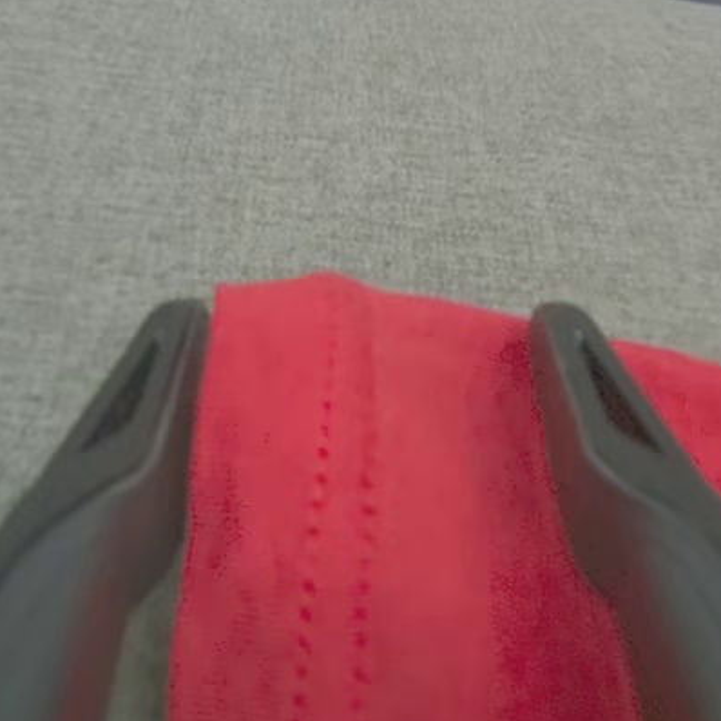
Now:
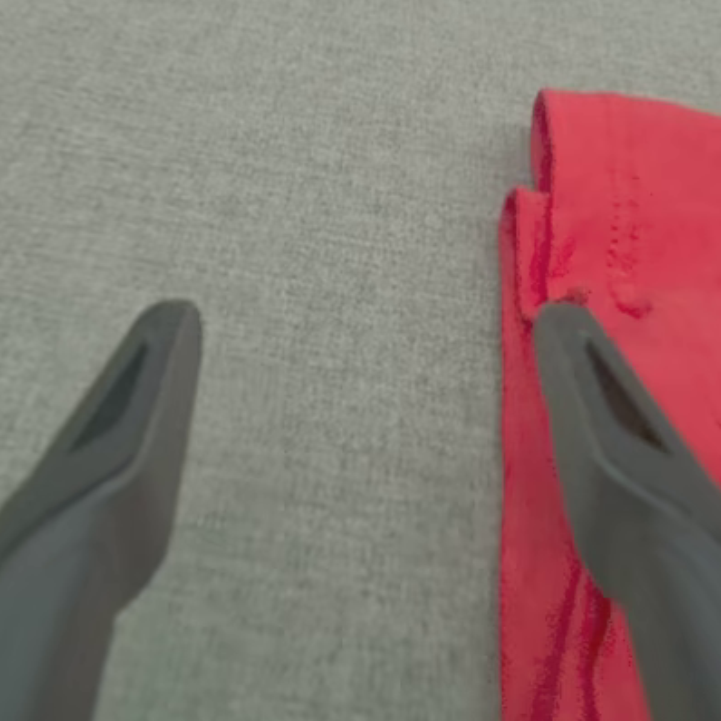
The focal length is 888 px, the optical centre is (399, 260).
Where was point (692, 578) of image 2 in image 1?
on the gripper
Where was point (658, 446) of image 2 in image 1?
on the gripper
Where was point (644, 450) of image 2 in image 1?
on the gripper
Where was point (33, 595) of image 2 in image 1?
on the gripper
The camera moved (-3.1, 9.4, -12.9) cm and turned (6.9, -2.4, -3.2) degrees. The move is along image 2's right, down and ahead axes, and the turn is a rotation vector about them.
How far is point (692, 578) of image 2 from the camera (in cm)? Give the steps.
Match in image 1: it moves with the camera, so can't triangulate
Depth ~ 7.0 cm
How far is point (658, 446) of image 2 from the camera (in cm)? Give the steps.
Match in image 1: it moves with the camera, so can't triangulate
Depth ~ 8.3 cm
